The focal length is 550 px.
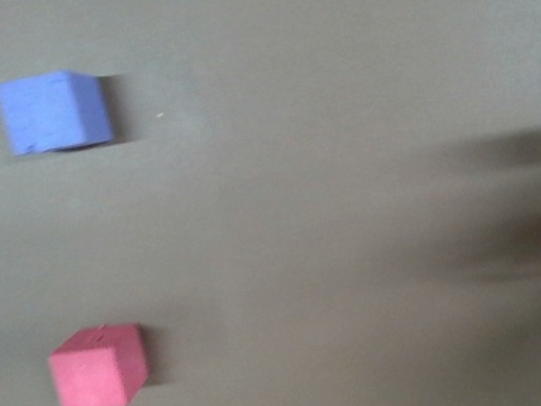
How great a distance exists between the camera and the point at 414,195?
1.661 feet

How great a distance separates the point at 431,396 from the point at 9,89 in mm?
478

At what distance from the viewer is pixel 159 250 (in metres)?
0.55

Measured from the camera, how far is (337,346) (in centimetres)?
53.9

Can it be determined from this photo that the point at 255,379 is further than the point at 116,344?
Yes

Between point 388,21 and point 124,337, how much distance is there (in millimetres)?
381

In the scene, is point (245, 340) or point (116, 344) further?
point (245, 340)

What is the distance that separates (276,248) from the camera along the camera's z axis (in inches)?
20.90

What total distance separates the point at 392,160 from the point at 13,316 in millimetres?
407

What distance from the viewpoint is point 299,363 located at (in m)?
0.55

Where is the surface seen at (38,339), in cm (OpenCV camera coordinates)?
(-23.2, 13.8, 57.5)

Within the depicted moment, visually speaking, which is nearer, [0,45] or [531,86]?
[531,86]

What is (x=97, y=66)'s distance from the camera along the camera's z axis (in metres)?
0.52

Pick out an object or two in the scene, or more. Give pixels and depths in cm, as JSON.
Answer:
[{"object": "red-pink cube", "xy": [99, 370], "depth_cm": 50.8}]

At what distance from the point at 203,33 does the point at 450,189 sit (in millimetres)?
266

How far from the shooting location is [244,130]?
0.52m

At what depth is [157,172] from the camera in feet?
1.75

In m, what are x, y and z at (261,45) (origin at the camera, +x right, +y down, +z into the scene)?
(-0.006, -0.140, 0.503)
